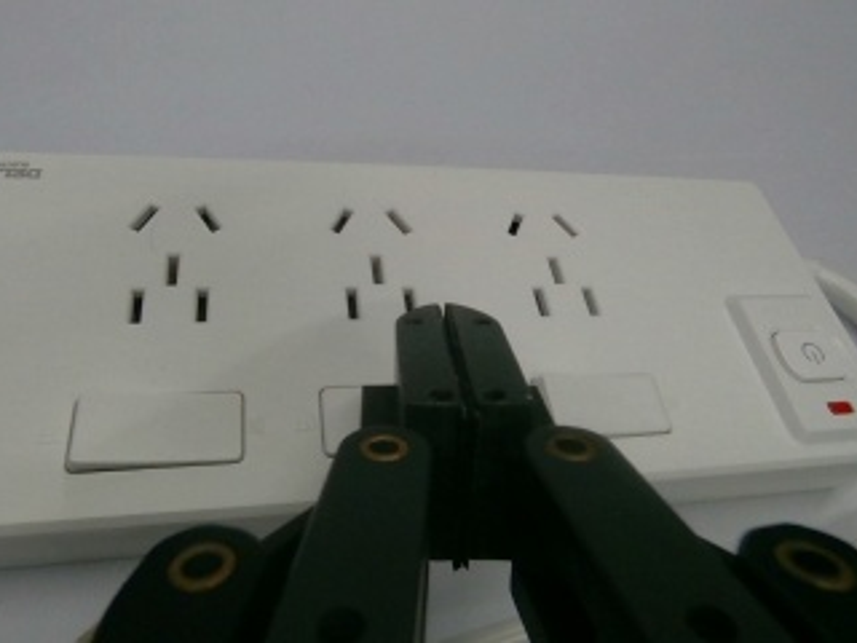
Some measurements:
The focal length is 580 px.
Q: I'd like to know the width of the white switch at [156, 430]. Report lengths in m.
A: 0.013m
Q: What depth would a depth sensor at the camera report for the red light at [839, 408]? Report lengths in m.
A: 0.128m
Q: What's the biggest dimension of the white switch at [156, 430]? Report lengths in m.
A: 0.028m
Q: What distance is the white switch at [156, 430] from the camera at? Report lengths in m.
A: 0.102m
